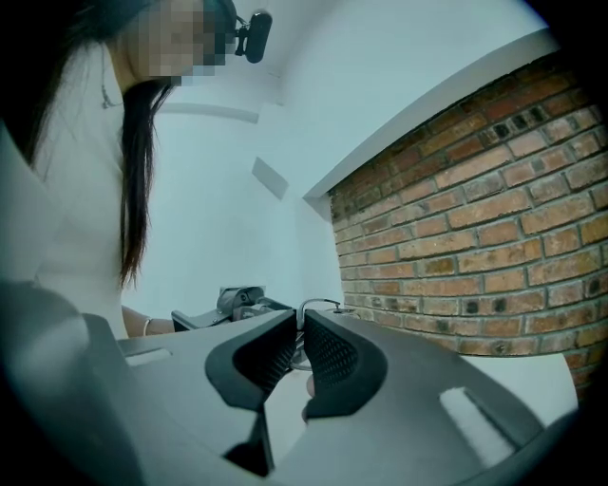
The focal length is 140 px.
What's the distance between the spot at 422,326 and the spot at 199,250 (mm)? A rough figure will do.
About 864 millimeters.
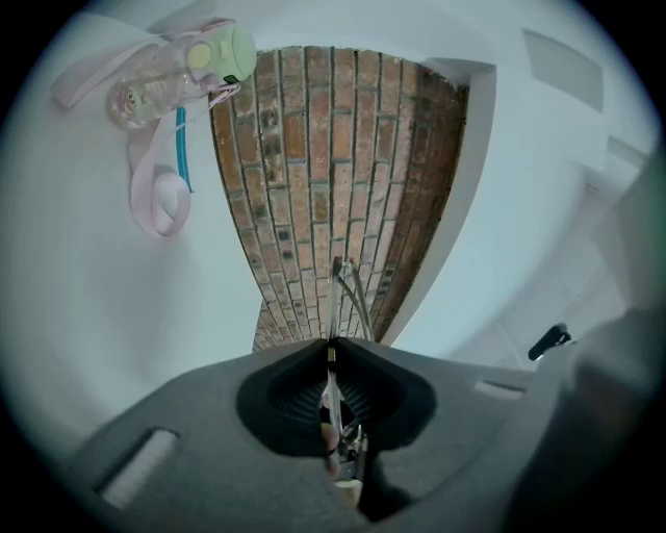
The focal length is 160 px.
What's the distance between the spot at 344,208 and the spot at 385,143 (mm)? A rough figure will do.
About 222 millimeters.
